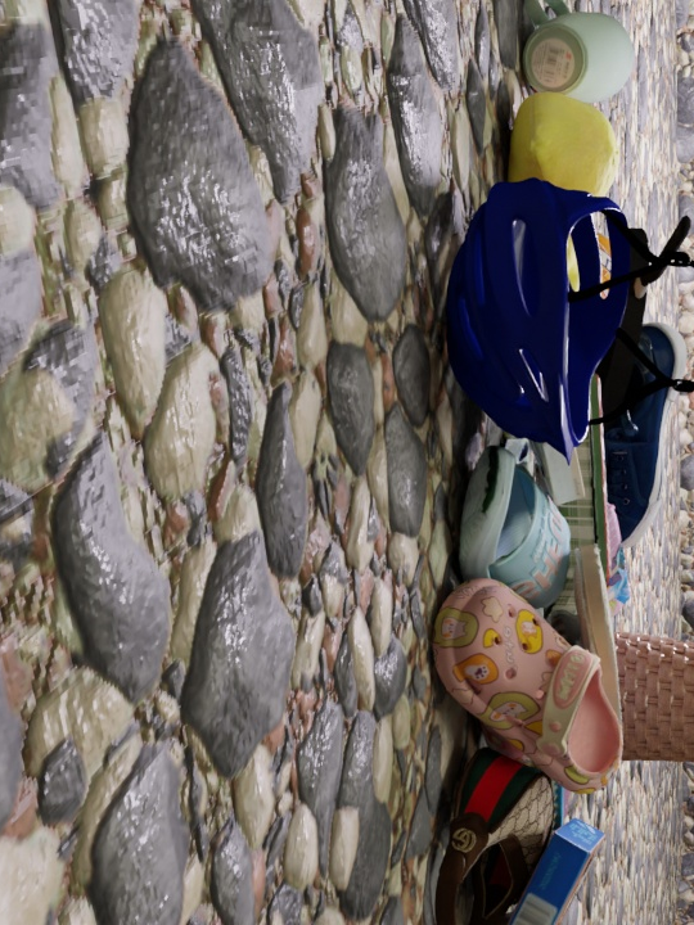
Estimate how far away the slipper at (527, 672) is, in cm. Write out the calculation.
Edges: (435, 616), (620, 760)
Actual size across the view: about 16.6 cm
Size in pixels = sqrt((620 - 435)^2 + (760 - 616)^2) = 234 px
Focal length: about 1180 px
Depth = focal length * actual size / size in pixels = 1180 * 16.6 / 234 = 83.7 cm
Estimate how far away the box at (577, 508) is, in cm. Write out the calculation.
Edges: (590, 384), (602, 590)
Actual size across the view: about 18.5 cm
Size in pixels = sqrt((602 - 590)^2 + (590 - 384)^2) = 206 px
Depth = focal length * actual size / size in pixels = 1180 * 18.5 / 206 = 106.0 cm
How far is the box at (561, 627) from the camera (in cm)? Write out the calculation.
Edges: (562, 610), (565, 820)
Actual size across the view: about 20.9 cm
Size in pixels = sqrt((565 - 562)^2 + (820 - 610)^2) = 210 px
Depth = focal length * actual size / size in pixels = 1180 * 20.9 / 210 = 117.4 cm
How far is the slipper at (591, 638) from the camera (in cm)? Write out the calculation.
Edges: (584, 544), (616, 715)
Actual size across the view: about 14.5 cm
Size in pixels = sqrt((616 - 584)^2 + (715 - 544)^2) = 174 px
Depth = focal length * actual size / size in pixels = 1180 * 14.5 / 174 = 98.3 cm
